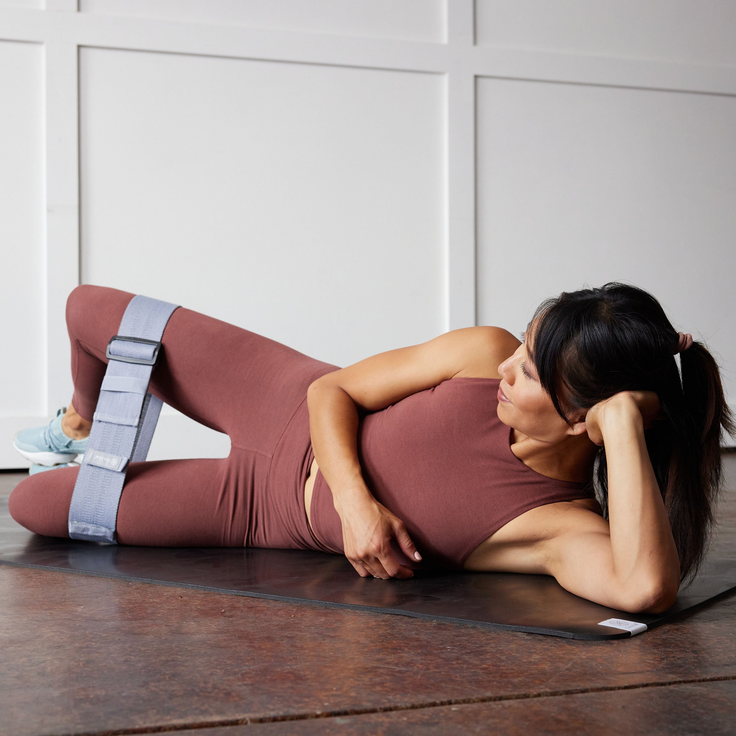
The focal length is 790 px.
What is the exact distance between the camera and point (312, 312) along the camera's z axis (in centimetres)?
384

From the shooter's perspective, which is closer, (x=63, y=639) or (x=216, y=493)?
(x=63, y=639)

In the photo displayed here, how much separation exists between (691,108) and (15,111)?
11.4ft

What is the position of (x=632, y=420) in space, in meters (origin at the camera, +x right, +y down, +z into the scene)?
(0.38, 0.07, 1.12)

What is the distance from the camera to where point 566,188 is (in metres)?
4.15

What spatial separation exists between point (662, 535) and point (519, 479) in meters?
0.27

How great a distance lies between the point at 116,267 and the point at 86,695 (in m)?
3.03

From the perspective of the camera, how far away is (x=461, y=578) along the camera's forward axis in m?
1.40

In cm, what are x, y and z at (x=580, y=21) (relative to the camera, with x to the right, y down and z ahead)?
(112, -184, 417)

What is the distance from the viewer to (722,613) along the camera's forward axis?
3.98 ft

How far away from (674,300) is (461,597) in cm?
352

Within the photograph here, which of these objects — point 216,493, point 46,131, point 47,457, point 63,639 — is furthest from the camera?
point 46,131

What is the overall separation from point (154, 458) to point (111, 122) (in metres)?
1.57

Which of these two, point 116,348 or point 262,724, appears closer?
point 262,724

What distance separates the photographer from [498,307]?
4.08 metres

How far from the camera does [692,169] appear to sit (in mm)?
4348

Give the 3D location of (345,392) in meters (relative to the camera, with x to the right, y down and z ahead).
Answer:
(-0.04, 0.05, 1.48)

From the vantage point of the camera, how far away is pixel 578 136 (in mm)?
4168

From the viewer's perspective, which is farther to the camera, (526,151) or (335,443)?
(526,151)

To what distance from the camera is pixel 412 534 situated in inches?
54.2

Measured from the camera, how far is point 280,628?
3.63 feet

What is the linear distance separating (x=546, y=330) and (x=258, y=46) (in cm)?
308

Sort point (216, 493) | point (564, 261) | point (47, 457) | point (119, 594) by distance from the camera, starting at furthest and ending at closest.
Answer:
point (564, 261), point (47, 457), point (216, 493), point (119, 594)
